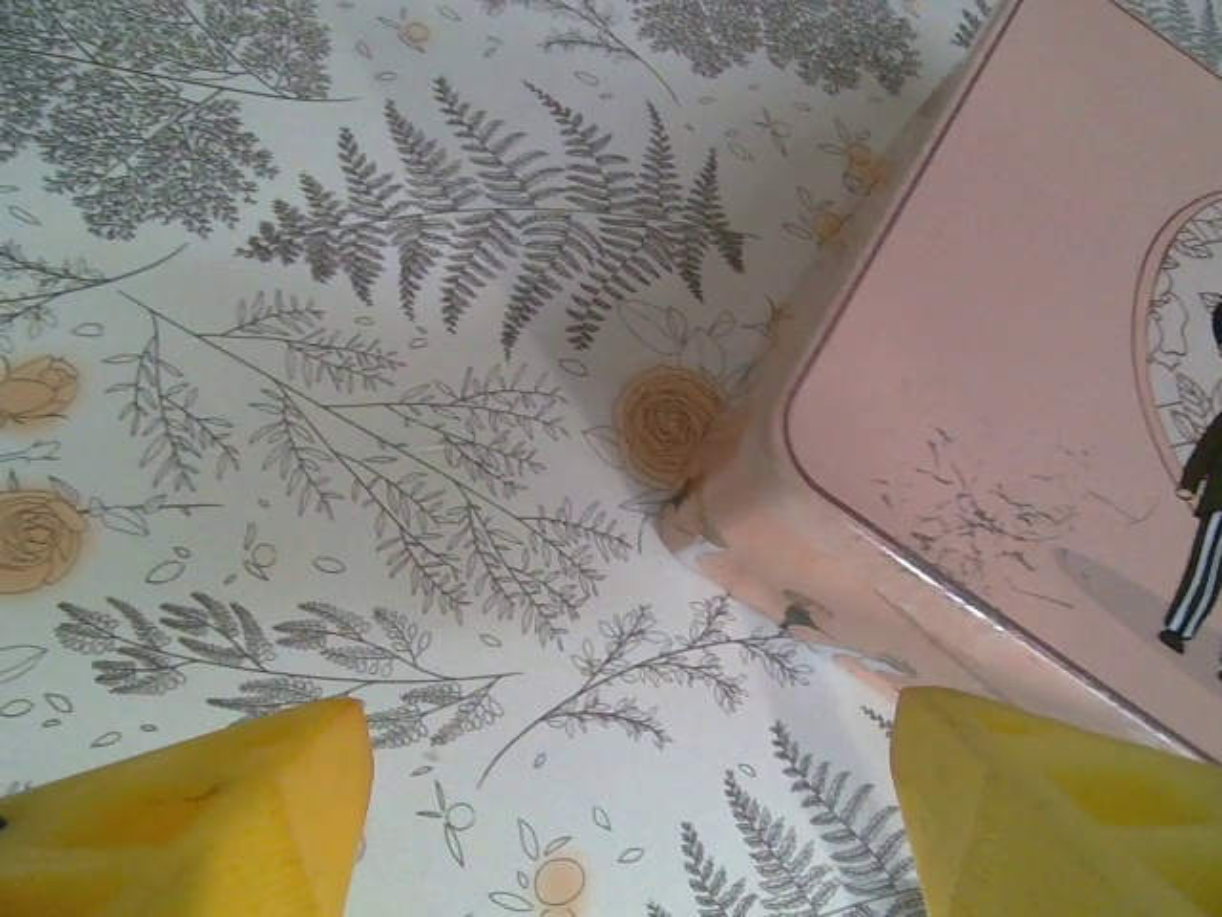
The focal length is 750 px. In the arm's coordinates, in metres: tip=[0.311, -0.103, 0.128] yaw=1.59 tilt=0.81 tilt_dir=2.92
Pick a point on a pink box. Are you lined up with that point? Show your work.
Pink box: pixel (940, 478)
Where the gripper would land if lowered vertically: (527, 721)
Error right in the image ≈ 0.069 m
Error up in the image ≈ 0.045 m
Image right, in the arm's axes = (cos(yaw), sin(yaw)) = (cos(1.59), sin(1.59)) = (-0.019, 1.000)
Image up, in the arm's axes = (-sin(yaw), cos(yaw)) = (-1.000, -0.019)
Move = error right × image right + error up × image up = 0.069 × (-0.019, 1.000) + 0.045 × (-1.000, -0.019) = (-0.046, 0.068) m
Goal = tip + move = (0.311, -0.103) + (-0.046, 0.068) = (0.265, -0.035) m
Length of the move = √((-0.046)² + 0.068²) = 0.082 m
Lined up (within 0.02 m)? 0.082 ≥ 0.02, so no
